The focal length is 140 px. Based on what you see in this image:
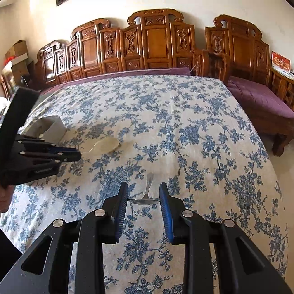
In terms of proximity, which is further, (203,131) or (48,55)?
(48,55)

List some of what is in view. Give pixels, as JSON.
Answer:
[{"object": "metal spoon", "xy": [146, 196]}, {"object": "purple-cushioned bench", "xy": [261, 97]}]

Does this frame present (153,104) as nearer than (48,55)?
Yes

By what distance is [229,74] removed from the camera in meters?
0.595

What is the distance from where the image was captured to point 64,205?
0.201m

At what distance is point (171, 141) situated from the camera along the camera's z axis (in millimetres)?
287

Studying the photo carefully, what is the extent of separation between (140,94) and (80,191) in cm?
38.3

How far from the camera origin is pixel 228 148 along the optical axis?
260 mm

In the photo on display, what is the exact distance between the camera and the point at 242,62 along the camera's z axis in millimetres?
892

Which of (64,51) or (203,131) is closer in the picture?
(203,131)

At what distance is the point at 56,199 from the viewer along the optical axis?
0.210 meters

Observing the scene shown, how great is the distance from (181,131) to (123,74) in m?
1.070

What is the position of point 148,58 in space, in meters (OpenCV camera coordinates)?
(0.023, -0.835, 1.111)

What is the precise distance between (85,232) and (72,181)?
21.3cm

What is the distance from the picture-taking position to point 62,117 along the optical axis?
43.6 centimetres

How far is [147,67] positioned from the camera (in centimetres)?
117.0

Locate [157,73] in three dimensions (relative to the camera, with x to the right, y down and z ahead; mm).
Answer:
(89, -594, 1016)

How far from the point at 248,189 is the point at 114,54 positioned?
146.8 centimetres
